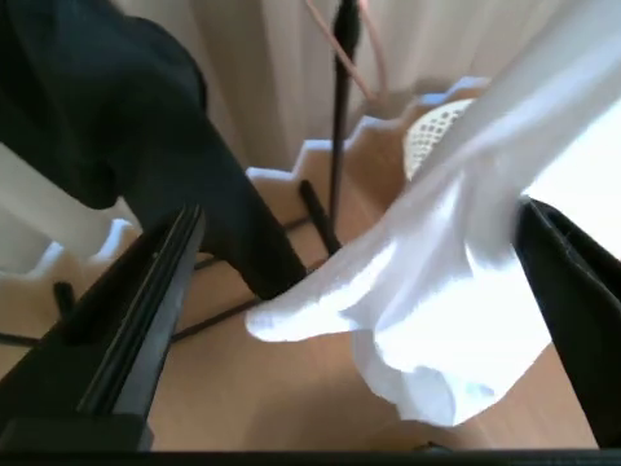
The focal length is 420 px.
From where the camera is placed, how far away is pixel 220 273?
4.105ft

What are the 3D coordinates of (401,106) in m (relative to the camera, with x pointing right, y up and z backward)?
(0.299, 0.413, -1.372)

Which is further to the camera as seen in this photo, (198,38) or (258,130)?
(258,130)

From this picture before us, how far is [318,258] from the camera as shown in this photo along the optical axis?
124.5 cm

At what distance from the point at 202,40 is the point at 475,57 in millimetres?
876

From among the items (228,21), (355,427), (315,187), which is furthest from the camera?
(315,187)

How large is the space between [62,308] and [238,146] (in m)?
0.676

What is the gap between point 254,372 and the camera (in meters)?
1.138

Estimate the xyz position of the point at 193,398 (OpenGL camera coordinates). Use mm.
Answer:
(-306, -433, -1117)

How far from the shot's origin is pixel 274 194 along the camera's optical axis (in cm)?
132.9

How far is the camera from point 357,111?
4.158 feet

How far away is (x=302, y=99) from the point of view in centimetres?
116.3

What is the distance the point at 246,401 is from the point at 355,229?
57.1cm

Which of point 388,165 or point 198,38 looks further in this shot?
point 388,165

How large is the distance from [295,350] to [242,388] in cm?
17.1

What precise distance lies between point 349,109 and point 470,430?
3.074 ft

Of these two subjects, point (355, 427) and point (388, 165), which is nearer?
point (355, 427)

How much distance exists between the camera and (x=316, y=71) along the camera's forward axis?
3.524ft

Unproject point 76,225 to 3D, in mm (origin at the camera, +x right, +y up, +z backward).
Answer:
(-607, 19, -1119)

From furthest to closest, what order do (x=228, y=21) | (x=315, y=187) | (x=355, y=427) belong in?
(x=315, y=187) > (x=355, y=427) > (x=228, y=21)

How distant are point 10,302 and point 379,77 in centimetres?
122.5

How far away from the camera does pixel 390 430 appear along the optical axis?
3.516 feet

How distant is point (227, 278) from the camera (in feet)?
4.084
